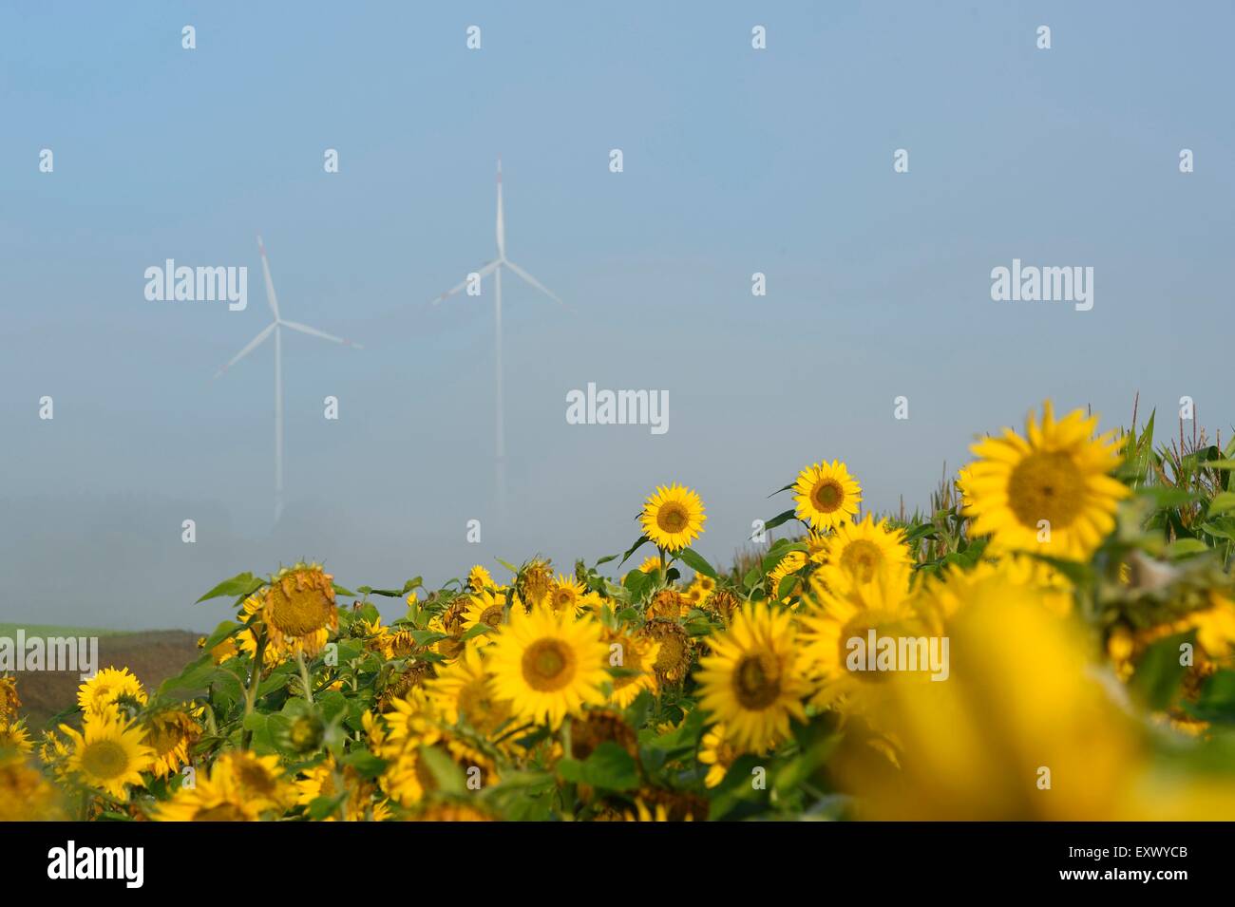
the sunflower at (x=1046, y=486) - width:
0.15 m.
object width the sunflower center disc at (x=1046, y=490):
0.08 m.
